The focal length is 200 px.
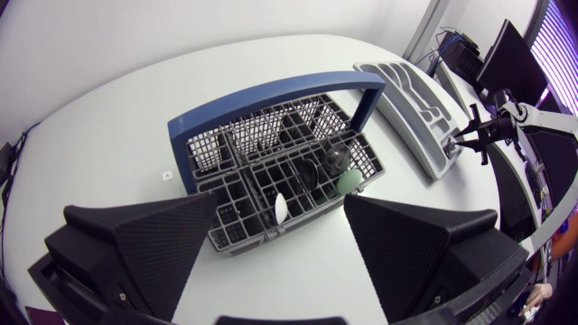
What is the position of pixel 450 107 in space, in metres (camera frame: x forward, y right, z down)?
(0.595, 0.674, -0.156)

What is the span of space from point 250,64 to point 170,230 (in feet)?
1.679

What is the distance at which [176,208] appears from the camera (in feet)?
0.228

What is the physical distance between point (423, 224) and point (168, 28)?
628mm

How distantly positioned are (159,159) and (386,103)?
49.9cm

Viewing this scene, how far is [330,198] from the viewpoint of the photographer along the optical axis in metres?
0.217

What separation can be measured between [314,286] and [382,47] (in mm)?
1190

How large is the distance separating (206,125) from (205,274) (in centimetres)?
23.3

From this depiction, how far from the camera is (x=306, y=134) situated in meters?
0.254

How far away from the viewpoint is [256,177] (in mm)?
206

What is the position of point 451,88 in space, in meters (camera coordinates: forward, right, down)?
(0.835, 0.978, -0.335)

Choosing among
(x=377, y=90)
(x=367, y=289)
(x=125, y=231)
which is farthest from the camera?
(x=367, y=289)

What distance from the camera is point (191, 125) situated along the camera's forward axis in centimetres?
12.0

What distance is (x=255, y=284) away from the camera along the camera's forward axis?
241mm

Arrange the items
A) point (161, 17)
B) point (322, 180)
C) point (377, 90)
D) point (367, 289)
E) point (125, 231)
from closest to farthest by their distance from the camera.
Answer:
point (125, 231), point (377, 90), point (322, 180), point (367, 289), point (161, 17)

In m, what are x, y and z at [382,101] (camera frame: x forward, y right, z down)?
(0.451, 0.251, -0.113)

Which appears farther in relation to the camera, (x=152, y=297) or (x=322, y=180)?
(x=322, y=180)

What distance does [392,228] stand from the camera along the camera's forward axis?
6.1 cm

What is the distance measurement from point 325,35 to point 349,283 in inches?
30.68

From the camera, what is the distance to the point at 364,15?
2.375 ft

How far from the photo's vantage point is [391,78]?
1.765 ft

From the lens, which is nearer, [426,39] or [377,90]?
[377,90]
